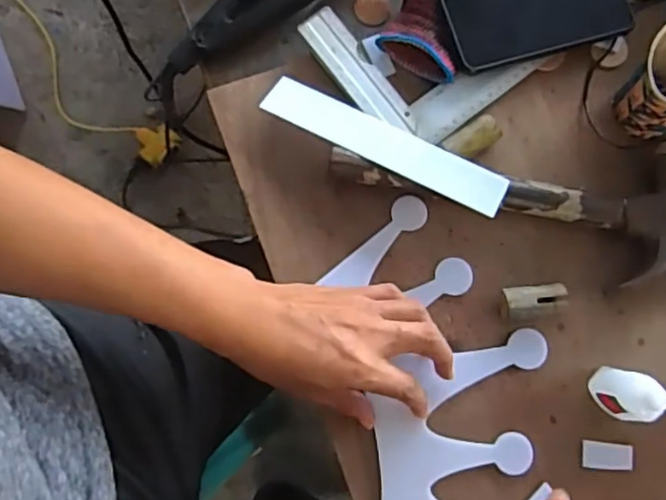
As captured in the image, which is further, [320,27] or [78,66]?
[78,66]

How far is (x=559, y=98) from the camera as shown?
550 mm

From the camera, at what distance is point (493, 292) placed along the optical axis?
20.70 inches

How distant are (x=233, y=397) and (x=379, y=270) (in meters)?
0.163

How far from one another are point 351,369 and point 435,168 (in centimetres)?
17.4

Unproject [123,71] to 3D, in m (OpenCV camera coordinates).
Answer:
(-0.427, -0.368, 1.319)

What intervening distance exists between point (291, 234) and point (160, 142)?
0.846m

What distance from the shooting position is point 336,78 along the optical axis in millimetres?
539

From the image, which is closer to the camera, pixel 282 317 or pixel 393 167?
pixel 282 317

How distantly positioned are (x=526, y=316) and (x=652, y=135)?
0.631 feet

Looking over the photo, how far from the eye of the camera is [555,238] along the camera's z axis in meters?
0.524

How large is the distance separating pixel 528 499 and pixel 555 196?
235mm

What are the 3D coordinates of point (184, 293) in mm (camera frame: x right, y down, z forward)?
(-94, 27, 421)

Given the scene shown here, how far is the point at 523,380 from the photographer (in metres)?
0.513

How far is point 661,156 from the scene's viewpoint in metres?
0.520

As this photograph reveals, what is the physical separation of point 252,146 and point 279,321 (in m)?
0.167

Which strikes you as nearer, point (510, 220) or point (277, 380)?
point (277, 380)

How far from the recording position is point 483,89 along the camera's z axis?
0.539 meters

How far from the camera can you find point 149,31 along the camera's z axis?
1388 millimetres

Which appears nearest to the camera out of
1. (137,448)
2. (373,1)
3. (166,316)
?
(166,316)

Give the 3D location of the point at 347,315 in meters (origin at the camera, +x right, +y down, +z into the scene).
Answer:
(0.011, 0.045, 0.460)

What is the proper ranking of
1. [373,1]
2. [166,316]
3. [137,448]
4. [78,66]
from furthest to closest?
[78,66] → [373,1] → [137,448] → [166,316]

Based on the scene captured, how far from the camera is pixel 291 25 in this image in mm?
570
